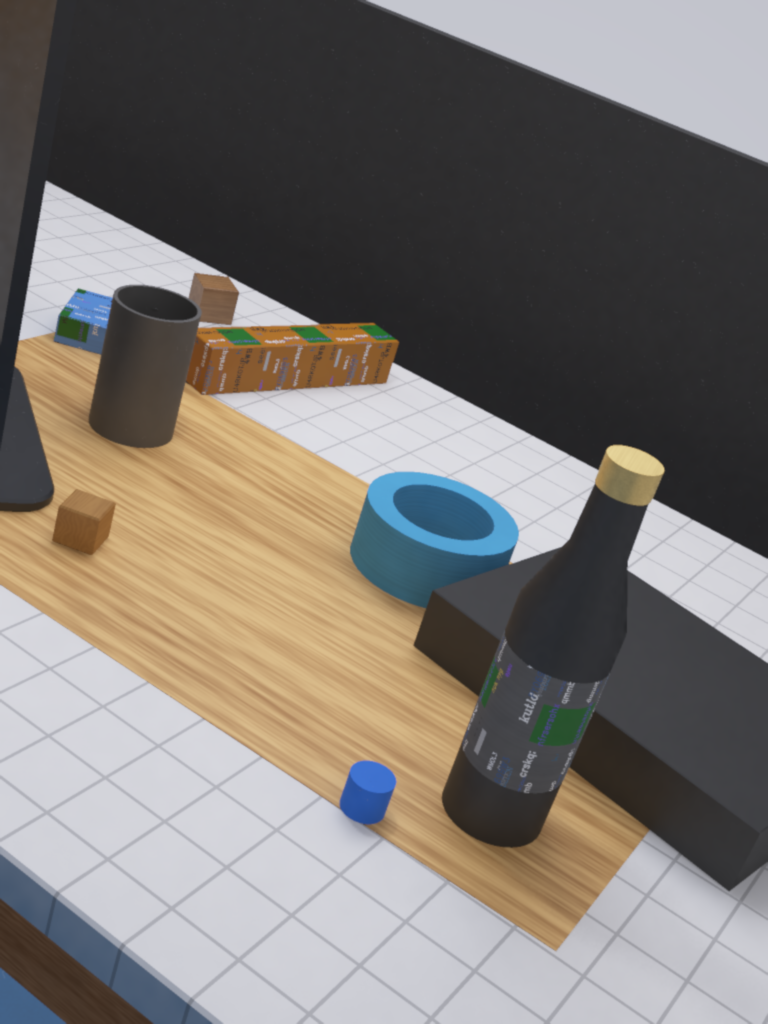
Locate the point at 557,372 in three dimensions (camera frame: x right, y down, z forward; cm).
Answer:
(17.8, -14.3, 142.7)

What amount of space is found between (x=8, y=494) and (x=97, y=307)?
1.047 feet

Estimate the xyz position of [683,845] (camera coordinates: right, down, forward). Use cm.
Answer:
(17.3, 19.3, 80.4)

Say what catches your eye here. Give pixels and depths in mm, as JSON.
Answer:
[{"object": "bottle", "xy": [552, 664], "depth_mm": 712}]

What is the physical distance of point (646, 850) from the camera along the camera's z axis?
2.633ft

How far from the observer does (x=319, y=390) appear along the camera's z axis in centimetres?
124.4

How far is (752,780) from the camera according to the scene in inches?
31.91

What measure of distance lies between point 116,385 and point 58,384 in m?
0.099

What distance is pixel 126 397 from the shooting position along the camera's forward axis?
1.032 metres

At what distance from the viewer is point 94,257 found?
137.3 cm

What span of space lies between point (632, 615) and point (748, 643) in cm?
15.8

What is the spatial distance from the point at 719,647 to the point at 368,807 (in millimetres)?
310

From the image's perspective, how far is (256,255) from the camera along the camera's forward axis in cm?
159.3

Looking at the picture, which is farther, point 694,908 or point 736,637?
point 736,637

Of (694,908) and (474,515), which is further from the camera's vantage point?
(474,515)

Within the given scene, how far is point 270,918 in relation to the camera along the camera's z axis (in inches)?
26.58

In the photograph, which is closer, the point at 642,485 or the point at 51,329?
the point at 642,485

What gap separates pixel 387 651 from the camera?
2.974ft
